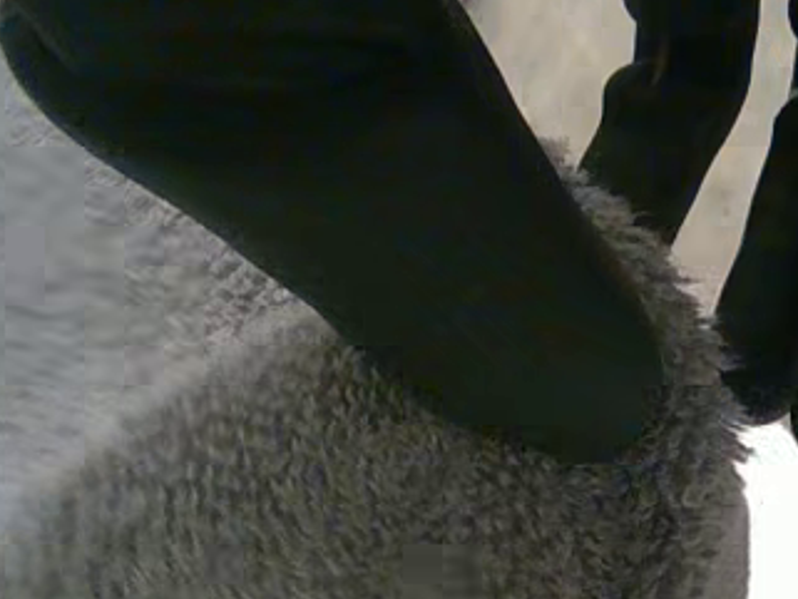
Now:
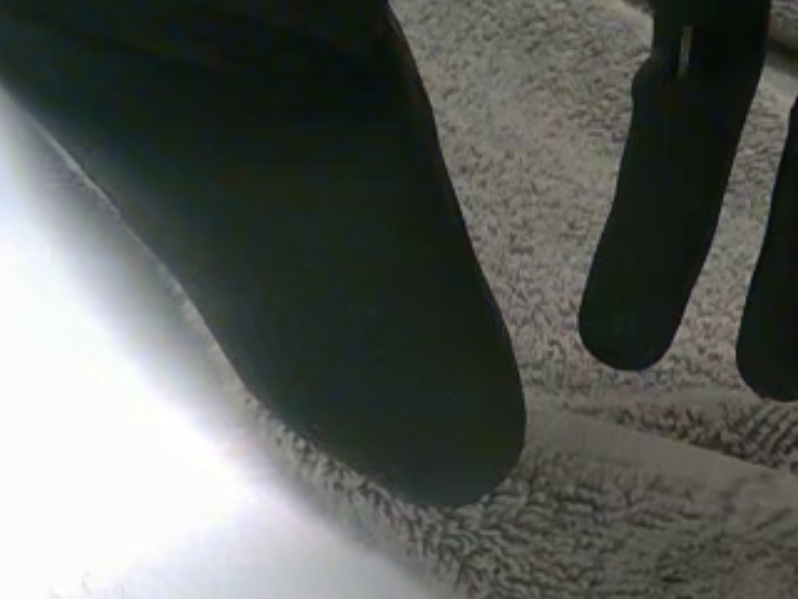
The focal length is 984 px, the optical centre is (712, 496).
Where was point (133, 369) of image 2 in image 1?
out of view
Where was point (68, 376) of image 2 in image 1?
out of view
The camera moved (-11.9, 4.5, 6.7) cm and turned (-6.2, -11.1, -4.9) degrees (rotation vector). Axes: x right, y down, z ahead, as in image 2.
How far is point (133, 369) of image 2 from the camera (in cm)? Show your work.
In image 1: out of view, so can't triangulate
Estimated depth ≈ 15.3 cm
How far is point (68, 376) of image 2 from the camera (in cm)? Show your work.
In image 1: out of view, so can't triangulate
Estimated depth ≈ 14.8 cm
